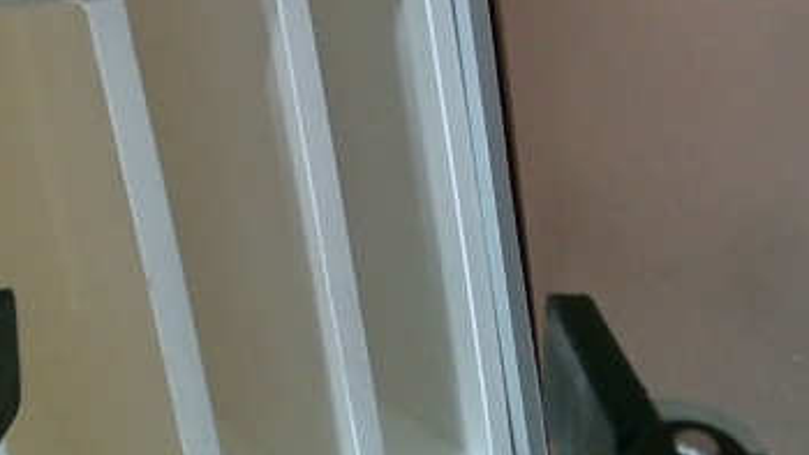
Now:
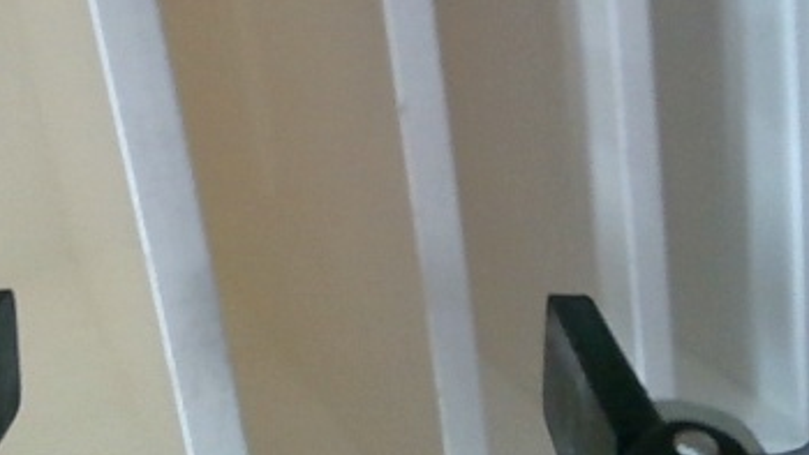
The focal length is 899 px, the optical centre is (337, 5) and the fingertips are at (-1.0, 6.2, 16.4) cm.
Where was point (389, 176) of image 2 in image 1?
[146, 330]
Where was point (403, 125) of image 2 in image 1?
[151, 294]
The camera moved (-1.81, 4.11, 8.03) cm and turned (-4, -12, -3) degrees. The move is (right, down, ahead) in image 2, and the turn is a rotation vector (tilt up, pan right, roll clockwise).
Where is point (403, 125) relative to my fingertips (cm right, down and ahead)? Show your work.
Same point in image 1: (151, 294)
Lens distortion: small
Corrected for the turn = (151, 294) rotated by (4, 12, 3) degrees = (331, 216)
Disparity in y = 216 − 125 = 91 px
Pixels from centre = 216 − 5 = 211 px
Depth = (focal length × move down − pixels from centre × move ahead) / disparity = (899 × 4.11 − 211 × 8.03) / 91 = (3694.89 − 1694.33) / 91 = 2000.56 / 91 = 22.0 cm
Right of the camera = (x − centre x) × depth / focal length = (403 − 337) × 22.0 / 899 = 1.6 cm
Down from the camera = (y − centre y) × depth / focal length = (125 − 5) × 22.0 / 899 = 2.9 cm
Offset = (right, down, depth) − fingertips = (1.6, 2.9, 22.0) − (-1.0, 6.2, 16.4) = (2.6, -3.3, 5.6) cm
Is that point where the fingertips would close? no
